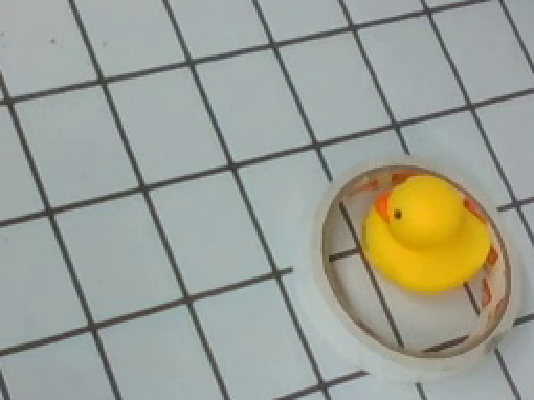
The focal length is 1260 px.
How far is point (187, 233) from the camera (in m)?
0.48
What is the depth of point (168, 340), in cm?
46.7
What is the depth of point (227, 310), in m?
0.48
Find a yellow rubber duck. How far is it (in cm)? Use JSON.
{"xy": [428, 241], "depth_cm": 47.9}
